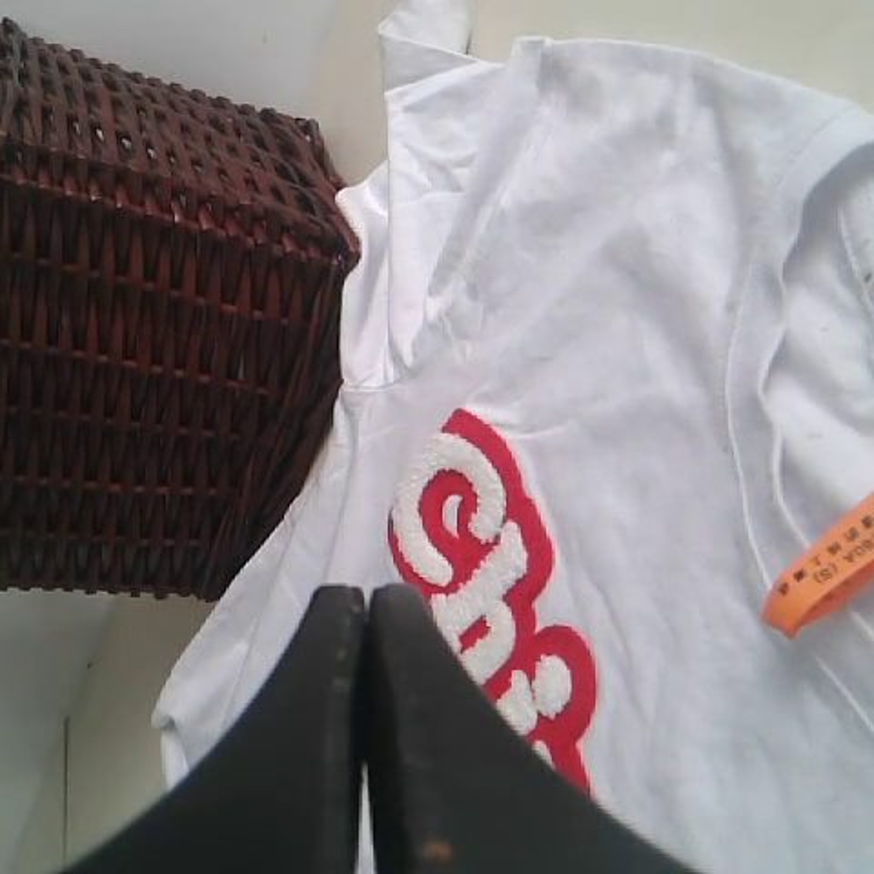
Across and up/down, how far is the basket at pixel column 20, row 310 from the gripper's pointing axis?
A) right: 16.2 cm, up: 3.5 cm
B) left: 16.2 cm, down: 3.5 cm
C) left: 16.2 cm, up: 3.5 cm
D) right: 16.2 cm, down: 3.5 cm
B) left: 16.2 cm, down: 3.5 cm
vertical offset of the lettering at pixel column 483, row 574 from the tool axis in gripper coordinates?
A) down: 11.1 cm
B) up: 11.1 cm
A) down: 11.1 cm
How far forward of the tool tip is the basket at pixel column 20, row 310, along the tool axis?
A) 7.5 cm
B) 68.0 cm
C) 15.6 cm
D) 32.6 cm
D) 32.6 cm
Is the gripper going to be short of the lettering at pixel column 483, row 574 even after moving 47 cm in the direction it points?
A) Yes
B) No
B) No
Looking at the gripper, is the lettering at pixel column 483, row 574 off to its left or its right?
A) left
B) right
B) right
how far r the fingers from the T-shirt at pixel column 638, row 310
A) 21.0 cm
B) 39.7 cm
A) 21.0 cm
